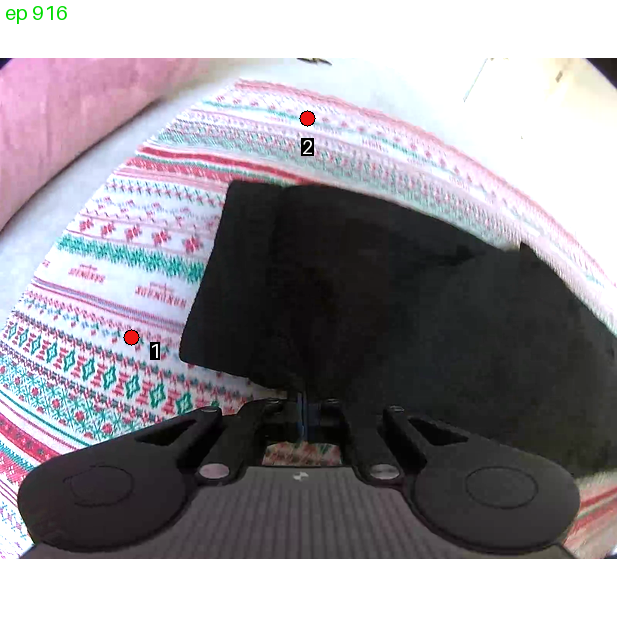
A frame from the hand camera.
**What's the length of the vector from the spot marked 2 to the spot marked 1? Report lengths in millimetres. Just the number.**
331

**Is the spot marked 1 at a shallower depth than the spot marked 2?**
yes

